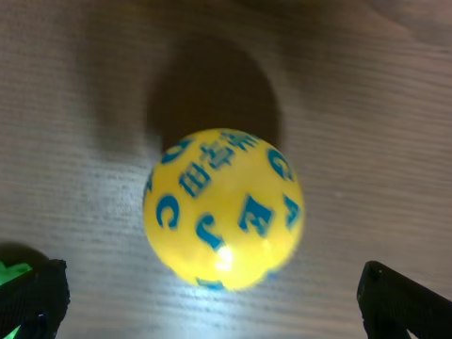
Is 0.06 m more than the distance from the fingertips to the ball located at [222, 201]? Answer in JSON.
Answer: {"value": true}
